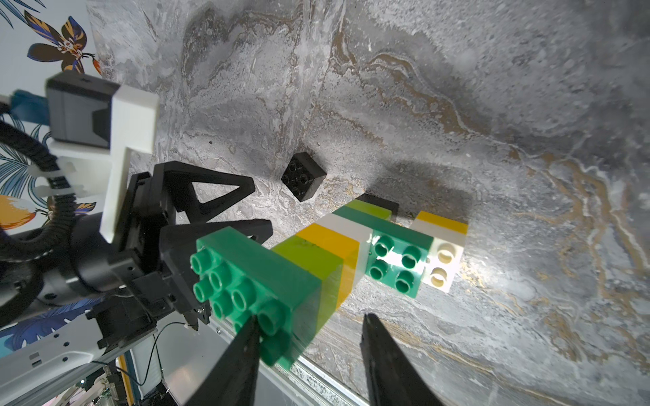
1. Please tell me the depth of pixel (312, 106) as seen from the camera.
21.0 centimetres
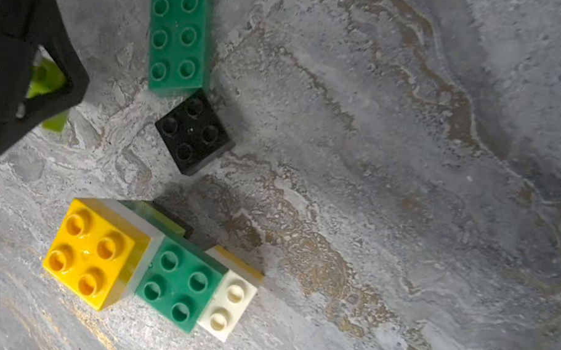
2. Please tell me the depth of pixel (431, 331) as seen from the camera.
23.6 centimetres
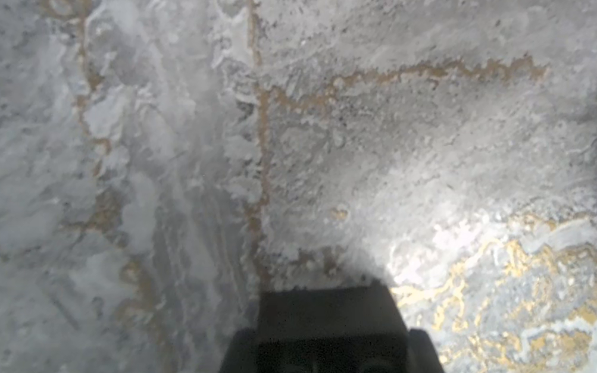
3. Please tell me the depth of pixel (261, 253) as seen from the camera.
10.1 centimetres
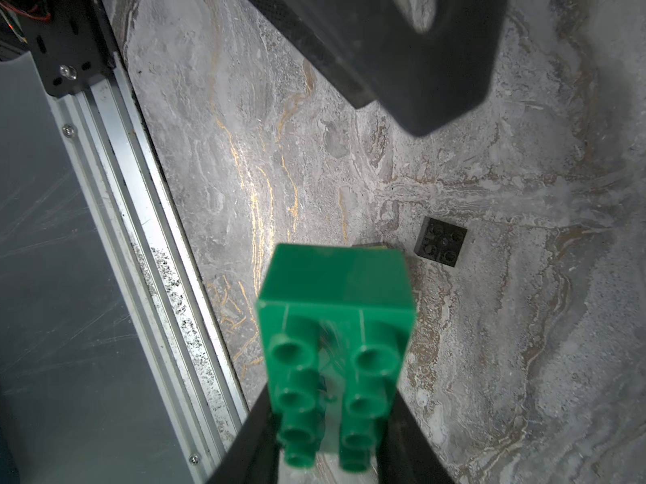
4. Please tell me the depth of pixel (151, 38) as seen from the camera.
25.3 centimetres
